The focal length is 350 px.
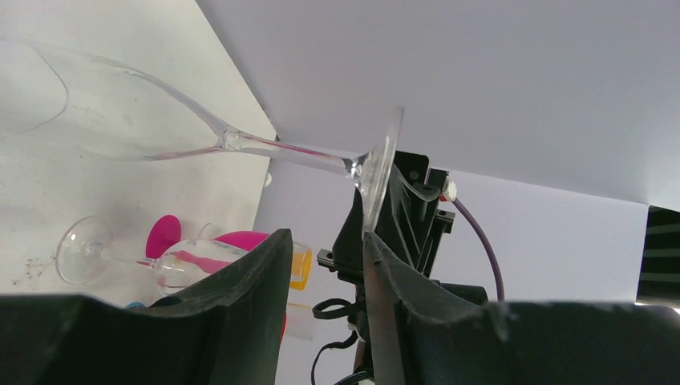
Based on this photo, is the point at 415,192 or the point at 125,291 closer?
the point at 415,192

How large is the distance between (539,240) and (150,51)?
0.896 m

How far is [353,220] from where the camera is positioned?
21.7cm

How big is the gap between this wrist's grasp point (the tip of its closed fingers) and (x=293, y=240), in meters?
0.751

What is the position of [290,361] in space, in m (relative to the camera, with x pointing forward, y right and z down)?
(0.824, -0.113, 0.392)

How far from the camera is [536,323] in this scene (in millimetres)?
32

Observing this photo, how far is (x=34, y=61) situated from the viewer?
0.871 feet

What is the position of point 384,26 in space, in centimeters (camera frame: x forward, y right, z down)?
(44.1, 5.9, -21.7)

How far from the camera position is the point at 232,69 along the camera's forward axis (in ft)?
1.891

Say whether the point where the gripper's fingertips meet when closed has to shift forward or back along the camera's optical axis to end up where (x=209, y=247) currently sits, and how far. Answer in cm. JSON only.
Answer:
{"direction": "forward", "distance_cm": 18.5}

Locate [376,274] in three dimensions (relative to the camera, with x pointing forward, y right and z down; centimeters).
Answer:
(9.8, 1.1, 2.2)

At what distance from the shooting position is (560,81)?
47.3cm

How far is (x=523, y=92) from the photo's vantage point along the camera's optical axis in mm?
515

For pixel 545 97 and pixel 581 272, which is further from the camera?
pixel 581 272

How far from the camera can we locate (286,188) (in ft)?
3.002

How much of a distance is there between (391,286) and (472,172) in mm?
878

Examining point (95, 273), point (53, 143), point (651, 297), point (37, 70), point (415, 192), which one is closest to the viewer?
point (415, 192)

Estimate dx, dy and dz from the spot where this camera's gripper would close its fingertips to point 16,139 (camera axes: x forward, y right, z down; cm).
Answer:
(11.3, -24.1, -6.0)

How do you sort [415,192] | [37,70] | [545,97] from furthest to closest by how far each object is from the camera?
[545,97]
[37,70]
[415,192]

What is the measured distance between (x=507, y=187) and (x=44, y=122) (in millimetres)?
906

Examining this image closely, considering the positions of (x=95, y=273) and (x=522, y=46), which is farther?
(x=522, y=46)

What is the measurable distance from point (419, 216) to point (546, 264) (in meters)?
0.754

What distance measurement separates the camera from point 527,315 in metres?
0.032

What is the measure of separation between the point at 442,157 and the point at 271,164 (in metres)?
0.440

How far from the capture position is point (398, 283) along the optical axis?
86mm

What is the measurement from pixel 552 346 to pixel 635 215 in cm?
109.4

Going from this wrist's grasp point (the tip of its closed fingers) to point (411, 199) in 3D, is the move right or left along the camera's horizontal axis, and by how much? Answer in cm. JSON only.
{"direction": "right", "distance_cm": 5.9}
